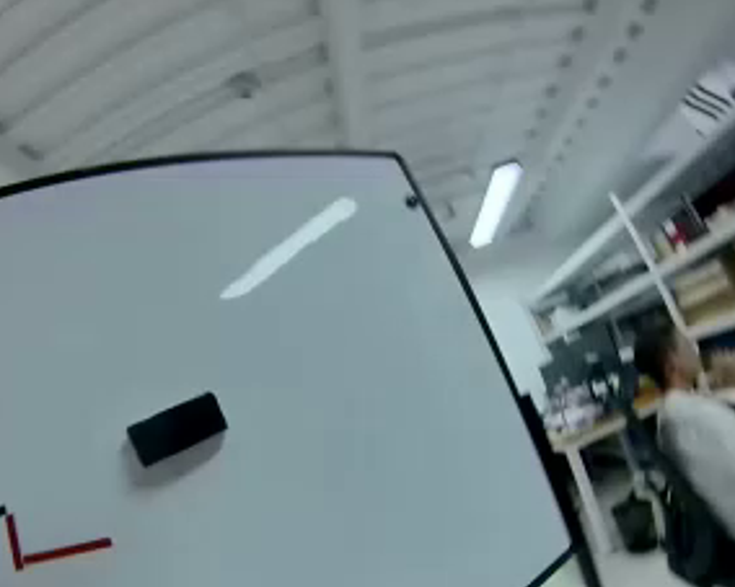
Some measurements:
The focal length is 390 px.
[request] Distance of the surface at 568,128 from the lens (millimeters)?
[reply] It's 3118 mm away.
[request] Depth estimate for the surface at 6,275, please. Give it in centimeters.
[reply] Roughly 43 cm.
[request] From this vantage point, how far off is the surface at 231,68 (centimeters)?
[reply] Maybe 178 cm.
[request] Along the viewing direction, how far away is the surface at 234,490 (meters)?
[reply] 0.42 m or so.
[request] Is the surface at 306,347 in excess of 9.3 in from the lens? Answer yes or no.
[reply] Yes.
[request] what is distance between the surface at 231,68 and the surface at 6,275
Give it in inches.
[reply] Roughly 67 in.
